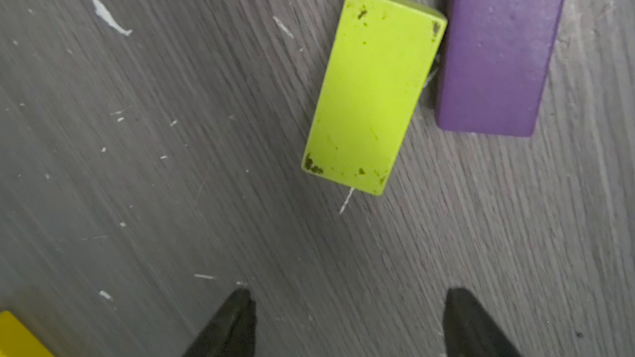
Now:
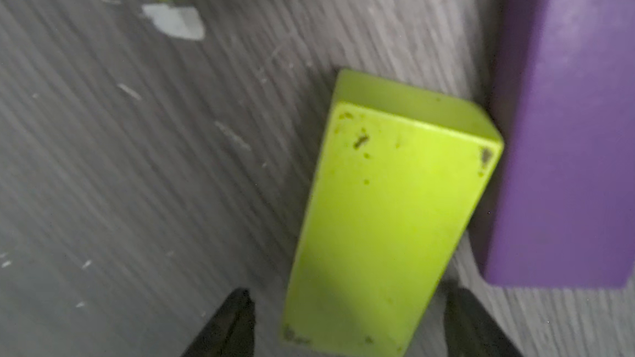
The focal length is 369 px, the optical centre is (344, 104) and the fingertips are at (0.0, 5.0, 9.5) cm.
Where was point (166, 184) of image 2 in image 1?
[235, 61]
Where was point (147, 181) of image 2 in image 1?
[224, 58]
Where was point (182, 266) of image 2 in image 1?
[238, 128]
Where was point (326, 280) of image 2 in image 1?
[335, 119]
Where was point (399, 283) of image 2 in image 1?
[383, 123]
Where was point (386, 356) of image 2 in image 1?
[373, 187]
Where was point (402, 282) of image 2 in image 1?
[385, 122]
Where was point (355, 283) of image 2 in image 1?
[354, 122]
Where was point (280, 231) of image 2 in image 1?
[307, 102]
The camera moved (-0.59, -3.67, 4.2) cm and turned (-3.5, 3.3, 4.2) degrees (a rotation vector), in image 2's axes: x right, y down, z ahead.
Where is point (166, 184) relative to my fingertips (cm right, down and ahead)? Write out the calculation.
Match in image 1: (235, 61)
Lens distortion: small
With the camera's turn undone = (235, 61) rotated by (3.5, -3.3, -4.2) degrees = (207, 46)
Shift in y = 46 - 184 = -138 px
Pixels from centre = 46 - 104 = -58 px
Depth = (focal length * move down - pixels from centre * move ahead) / shift = (369 * (-3.67) - (-58) * 4.2) / (-138) = (-1354.23 - (-243.6)) / (-138) = -1110.63 / (-138) = 8.0 cm
Right of the camera = (x - centre x) * depth / focal length = (166 - 344) * 8.0 / 369 = -3.9 cm
Down from the camera = (y - centre y) * depth / focal length = (184 - 104) * 8.0 / 369 = 1.7 cm
Offset = (right, down, depth) - fingertips = (-3.9, 1.7, 8.0) - (0.0, 5.0, 9.5) = (-3.9, -3.3, -1.5) cm
Between the fingers? no
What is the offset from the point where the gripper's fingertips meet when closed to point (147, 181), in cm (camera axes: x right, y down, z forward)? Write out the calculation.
Match in image 1: (224, 58)
Lens distortion: small
With the camera's turn undone = (224, 58) rotated by (3.5, -3.3, -4.2) degrees = (195, 44)
Shift in y = 44 - 181 = -137 px
Pixels from centre = 44 - 104 = -60 px
Depth = (focal length * move down - pixels from centre * move ahead) / shift = (369 * (-3.67) - (-60) * 4.2) / (-137) = (-1354.23 - (-252)) / (-137) = -1102.23 / (-137) = 8.0 cm
Right of the camera = (x - centre x) * depth / focal length = (147 - 344) * 8.0 / 369 = -4.3 cm
Down from the camera = (y - centre y) * depth / focal length = (181 - 104) * 8.0 / 369 = 1.7 cm
Offset = (right, down, depth) - fingertips = (-4.3, 1.7, 8.0) - (0.0, 5.0, 9.5) = (-4.3, -3.3, -1.5) cm
Between the fingers? no
